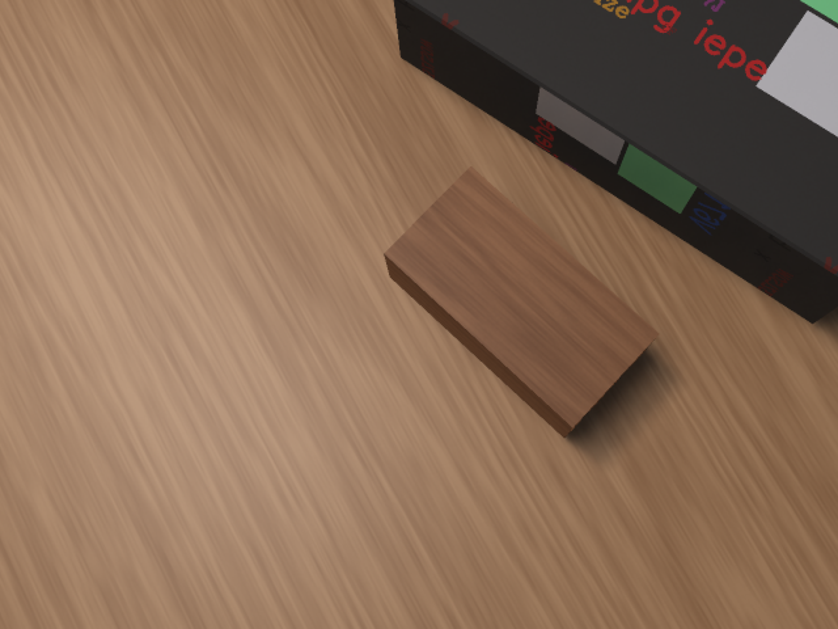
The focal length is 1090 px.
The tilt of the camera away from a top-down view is 13°.
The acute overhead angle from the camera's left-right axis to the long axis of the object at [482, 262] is 44°.
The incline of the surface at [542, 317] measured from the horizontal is 0°.
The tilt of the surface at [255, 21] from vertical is 90°.
